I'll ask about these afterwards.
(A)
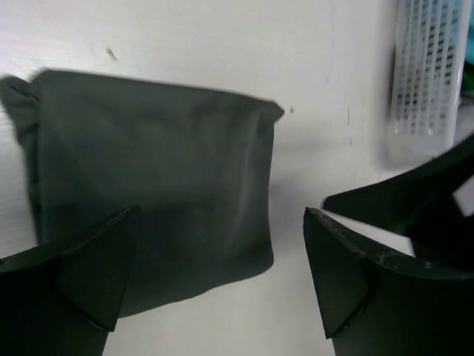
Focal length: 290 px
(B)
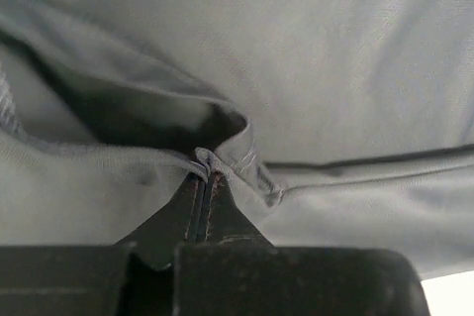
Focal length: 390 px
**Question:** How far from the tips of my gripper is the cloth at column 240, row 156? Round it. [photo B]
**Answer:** roughly 3 cm

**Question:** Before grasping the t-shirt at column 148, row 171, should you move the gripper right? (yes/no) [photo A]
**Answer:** no

